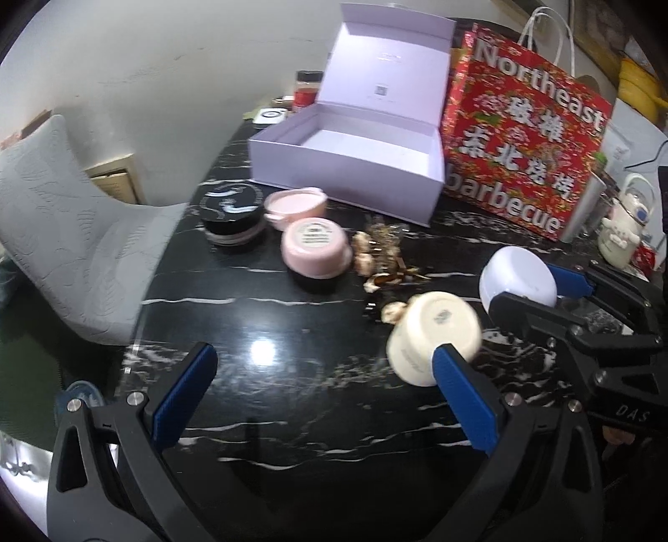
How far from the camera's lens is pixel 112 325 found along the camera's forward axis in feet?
1.429

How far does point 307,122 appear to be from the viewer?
39.2cm

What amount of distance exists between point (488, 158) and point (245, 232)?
0.309 m

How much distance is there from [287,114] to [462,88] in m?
0.403

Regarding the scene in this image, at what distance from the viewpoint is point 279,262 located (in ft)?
0.730

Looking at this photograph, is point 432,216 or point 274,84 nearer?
point 432,216

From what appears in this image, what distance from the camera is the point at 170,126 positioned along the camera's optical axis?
566mm

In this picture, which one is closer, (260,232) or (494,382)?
(494,382)

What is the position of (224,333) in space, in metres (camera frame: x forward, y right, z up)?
(0.175, -0.075, -0.049)

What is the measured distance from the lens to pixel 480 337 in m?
0.131

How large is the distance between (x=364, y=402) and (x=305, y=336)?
0.063 meters

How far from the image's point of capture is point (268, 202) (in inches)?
9.37

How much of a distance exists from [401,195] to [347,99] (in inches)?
10.32

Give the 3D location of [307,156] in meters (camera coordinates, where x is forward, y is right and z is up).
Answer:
(0.256, -0.019, 0.119)

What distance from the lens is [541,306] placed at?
0.087 m

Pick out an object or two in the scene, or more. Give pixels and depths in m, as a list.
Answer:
- black table (292,417): 0.140 m

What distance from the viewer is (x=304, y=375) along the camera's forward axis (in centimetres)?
16.0

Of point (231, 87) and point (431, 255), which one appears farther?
point (231, 87)
